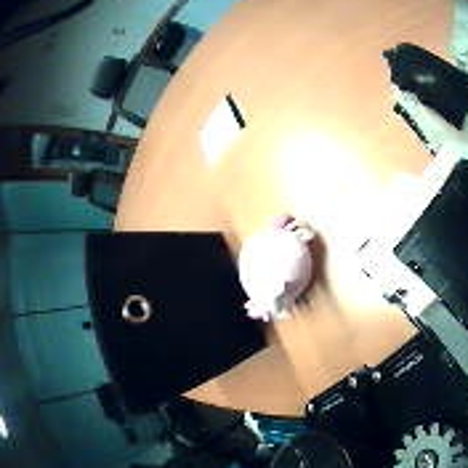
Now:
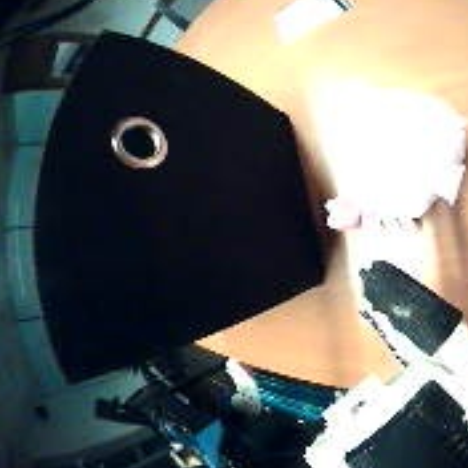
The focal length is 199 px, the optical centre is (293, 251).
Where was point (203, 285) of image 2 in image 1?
[183, 363]
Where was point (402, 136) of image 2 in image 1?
[262, 268]
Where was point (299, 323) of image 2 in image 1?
[264, 372]
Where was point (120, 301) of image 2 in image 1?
[149, 376]
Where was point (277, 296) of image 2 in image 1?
[228, 361]
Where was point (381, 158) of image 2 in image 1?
[255, 282]
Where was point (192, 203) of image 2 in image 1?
[170, 326]
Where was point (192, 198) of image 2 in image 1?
[169, 323]
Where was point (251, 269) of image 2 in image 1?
[208, 350]
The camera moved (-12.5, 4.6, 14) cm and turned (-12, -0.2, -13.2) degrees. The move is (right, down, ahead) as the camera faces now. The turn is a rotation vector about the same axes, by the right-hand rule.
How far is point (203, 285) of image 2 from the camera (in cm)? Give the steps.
In image 1: (183, 363)
Lens distortion: too large to triangulate
Depth by eye ~ 12.9 cm
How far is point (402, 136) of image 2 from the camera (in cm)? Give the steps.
In image 1: (262, 268)
Lens distortion: too large to triangulate
Depth by eye ~ 13.0 cm
